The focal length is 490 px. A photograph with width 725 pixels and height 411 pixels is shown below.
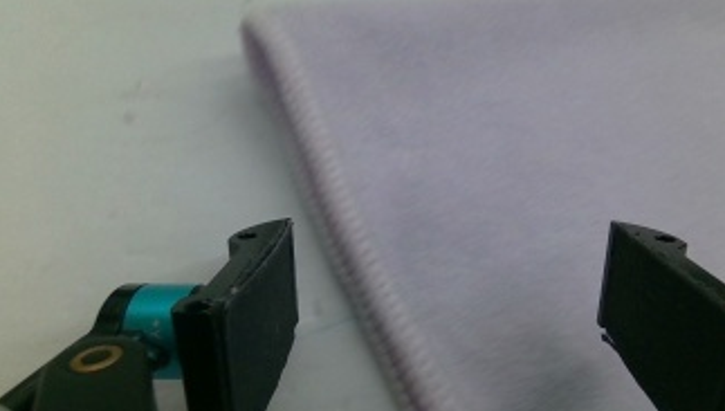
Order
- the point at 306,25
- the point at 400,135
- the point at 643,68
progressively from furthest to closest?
1. the point at 643,68
2. the point at 306,25
3. the point at 400,135

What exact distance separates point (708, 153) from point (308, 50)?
14.2 cm

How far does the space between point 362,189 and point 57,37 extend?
0.10m

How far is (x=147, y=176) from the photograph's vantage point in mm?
122

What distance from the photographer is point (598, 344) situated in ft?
0.37

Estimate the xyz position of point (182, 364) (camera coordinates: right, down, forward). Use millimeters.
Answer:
(-23, 21, 64)

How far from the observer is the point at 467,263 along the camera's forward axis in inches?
4.79

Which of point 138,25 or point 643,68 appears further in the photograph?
point 643,68

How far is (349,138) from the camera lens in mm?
139

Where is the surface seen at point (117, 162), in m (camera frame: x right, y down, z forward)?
(-0.059, -0.010, 0.123)

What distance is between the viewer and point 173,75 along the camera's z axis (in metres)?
0.14

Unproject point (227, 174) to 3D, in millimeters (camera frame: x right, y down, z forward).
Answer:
(-34, -8, 126)

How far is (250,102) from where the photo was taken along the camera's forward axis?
5.56 inches

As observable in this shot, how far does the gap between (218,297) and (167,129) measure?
78 mm

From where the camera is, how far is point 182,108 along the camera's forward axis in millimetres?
136

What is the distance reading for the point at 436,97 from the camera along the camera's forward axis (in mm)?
155

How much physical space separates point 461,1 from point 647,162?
0.09 meters

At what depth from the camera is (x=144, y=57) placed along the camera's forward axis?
0.14 m

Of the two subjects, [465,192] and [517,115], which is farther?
[517,115]

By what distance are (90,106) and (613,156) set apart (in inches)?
6.03

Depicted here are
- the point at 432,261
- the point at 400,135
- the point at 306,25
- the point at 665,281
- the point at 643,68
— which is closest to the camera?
the point at 665,281

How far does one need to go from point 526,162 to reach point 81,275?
0.388 feet

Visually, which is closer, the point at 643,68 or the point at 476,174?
the point at 476,174
